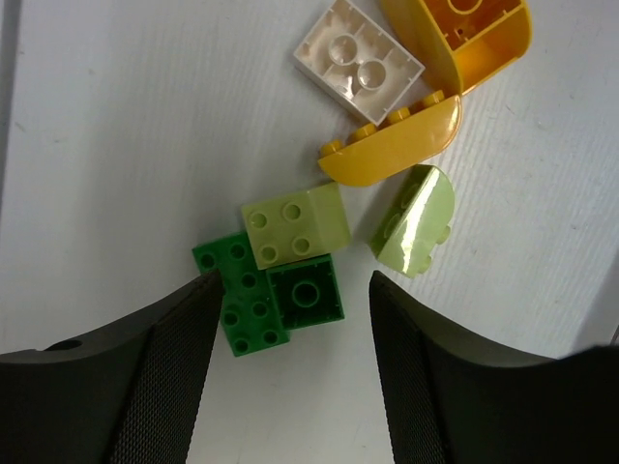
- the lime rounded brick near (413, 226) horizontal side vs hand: Right
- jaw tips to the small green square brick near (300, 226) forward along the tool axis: 3 cm
